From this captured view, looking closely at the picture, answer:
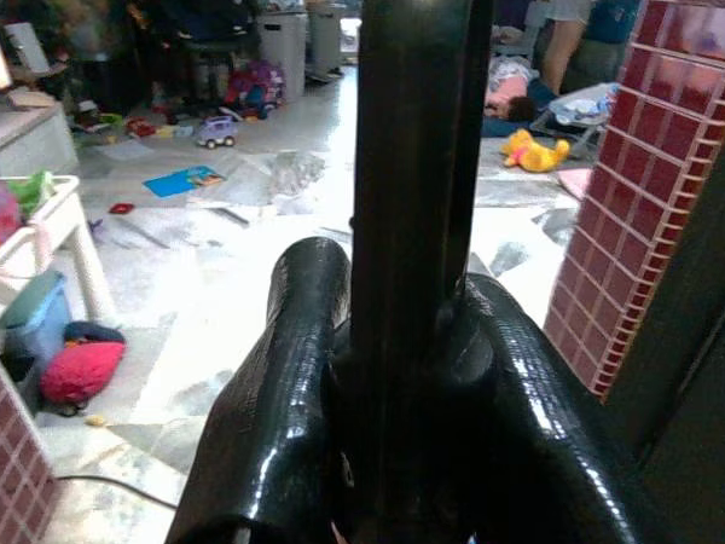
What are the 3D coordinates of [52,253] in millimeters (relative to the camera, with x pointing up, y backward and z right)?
(37, -962, -610)

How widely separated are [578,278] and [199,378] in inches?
31.95

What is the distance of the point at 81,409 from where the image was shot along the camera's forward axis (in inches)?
40.21

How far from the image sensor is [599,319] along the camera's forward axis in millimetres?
661

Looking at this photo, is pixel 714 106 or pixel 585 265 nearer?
pixel 714 106

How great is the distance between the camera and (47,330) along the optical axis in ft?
3.484

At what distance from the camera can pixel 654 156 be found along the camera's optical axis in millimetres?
547

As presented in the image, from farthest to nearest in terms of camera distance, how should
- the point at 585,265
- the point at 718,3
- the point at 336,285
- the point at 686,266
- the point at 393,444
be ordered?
the point at 585,265, the point at 686,266, the point at 718,3, the point at 336,285, the point at 393,444

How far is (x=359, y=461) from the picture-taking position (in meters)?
0.063

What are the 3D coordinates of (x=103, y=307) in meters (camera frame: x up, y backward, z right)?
(-0.086, -1.185, -0.627)

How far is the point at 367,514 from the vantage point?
6.7cm

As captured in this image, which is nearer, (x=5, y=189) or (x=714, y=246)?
(x=714, y=246)

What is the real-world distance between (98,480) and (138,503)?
98 millimetres

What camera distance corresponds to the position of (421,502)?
0.065 m

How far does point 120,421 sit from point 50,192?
0.485 meters

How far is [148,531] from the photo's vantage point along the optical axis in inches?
32.58

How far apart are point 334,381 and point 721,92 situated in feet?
1.801

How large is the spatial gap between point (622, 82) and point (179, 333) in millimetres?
1066

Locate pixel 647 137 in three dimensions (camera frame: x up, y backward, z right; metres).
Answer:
(0.152, -0.557, 0.320)

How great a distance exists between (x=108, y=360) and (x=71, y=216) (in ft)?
1.056

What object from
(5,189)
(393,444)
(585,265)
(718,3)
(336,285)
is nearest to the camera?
(393,444)

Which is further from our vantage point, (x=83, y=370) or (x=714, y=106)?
(x=83, y=370)

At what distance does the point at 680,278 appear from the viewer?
568mm
